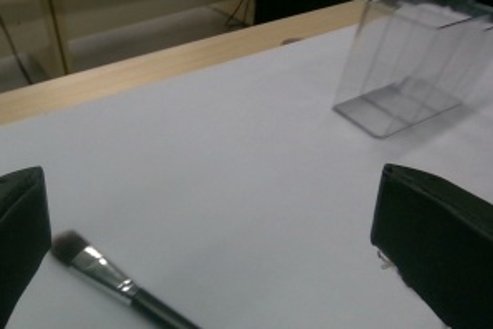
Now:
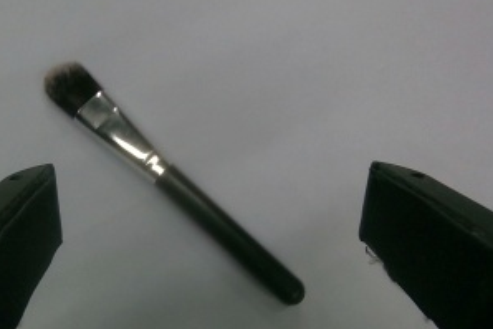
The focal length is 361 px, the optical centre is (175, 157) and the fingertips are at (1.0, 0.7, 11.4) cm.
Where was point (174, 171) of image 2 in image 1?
[145, 292]
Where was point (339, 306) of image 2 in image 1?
out of view
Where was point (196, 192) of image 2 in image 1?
[165, 311]
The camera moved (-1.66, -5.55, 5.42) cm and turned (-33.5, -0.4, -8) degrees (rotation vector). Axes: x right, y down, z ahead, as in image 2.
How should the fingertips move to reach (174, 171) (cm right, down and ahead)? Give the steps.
Same point in image 1: (145, 292)
Lens distortion: small
Without the rotation = (145, 292) rotated by (33.5, 0.4, 8) degrees = (146, 69)
Disparity in y = 69 - 171 = -102 px
Pixels from centre = 69 - 157 = -88 px
Depth = (focal length * move down - pixels from centre * move ahead) / disparity = (361 * (-5.55) - (-88) * 5.42) / (-102) = (-2003.55 - (-476.96)) / (-102) = -1526.59 / (-102) = 15.0 cm
Right of the camera = (x - centre x) * depth / focal length = (174 - 175) * 15.0 / 361 = 0.0 cm
Down from the camera = (y - centre y) * depth / focal length = (171 - 157) * 15.0 / 361 = 0.6 cm
Offset = (right, down, depth) - fingertips = (0.0, 0.6, 15.0) - (1.0, 0.7, 11.4) = (-1.0, -0.1, 3.6) cm
Would the fingertips close on that exact spot? no
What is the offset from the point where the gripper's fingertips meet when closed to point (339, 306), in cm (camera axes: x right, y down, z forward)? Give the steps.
Same point in image 1: out of view, so can't triangulate
Depth by eye ~ 15.1 cm
Right of the camera = (x - centre x) * depth / focal length = (339 - 175) * 15.1 / 361 = 6.9 cm
Down from the camera = (y - centre y) * depth / focal length = (306 - 157) * 15.1 / 361 = 6.2 cm
Offset = (right, down, depth) - fingertips = (6.9, 6.2, 15.1) - (1.0, 0.7, 11.4) = (5.9, 5.5, 3.7) cm
Would the fingertips close on that exact spot? no
